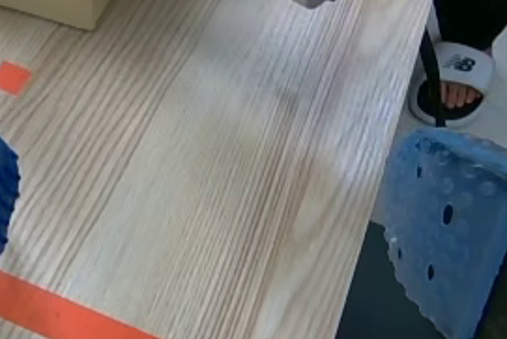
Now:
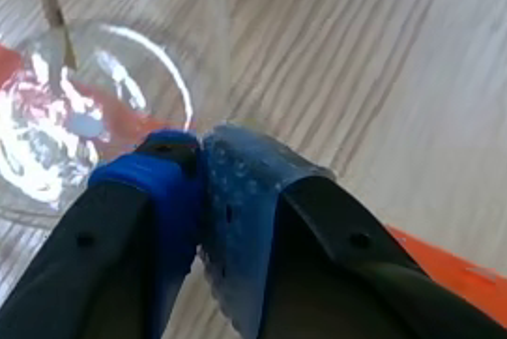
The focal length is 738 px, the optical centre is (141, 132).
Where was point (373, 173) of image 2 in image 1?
[83, 274]
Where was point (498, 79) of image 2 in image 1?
[169, 206]
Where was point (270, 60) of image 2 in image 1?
[22, 199]
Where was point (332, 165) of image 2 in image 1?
[57, 270]
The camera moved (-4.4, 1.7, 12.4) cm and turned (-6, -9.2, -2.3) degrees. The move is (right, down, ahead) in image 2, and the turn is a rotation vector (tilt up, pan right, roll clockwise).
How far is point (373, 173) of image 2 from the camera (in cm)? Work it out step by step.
Match in image 1: (83, 274)
Lens distortion: small
With the camera's turn undone = (83, 274) rotated by (6, 9.2, 2.3) degrees = (198, 195)
Shift in x = 198 − 373 = -175 px
Pixels from centre = 198 − 141 = 57 px
Depth = (focal length × move right − pixels from centre × move ahead) / shift = (738 × (-4.4) − 57 × 12.4) / (-175) = (-3247.2 − 706.8) / (-175) = -3954 / (-175) = 22.6 cm
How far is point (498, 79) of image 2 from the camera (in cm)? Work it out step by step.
Match in image 1: (169, 206)
Lens distortion: small
With the camera's turn undone = (169, 206) rotated by (6, 9.2, 2.3) degrees = (288, 132)
Shift in x = 288 − 498 = -210 px
Pixels from centre = 288 − 141 = 147 px
Depth = (focal length × move right − pixels from centre × move ahead) / shift = (738 × (-4.4) − 147 × 12.4) / (-210) = (-3247.2 − 1822.8) / (-210) = -5070 / (-210) = 24.1 cm
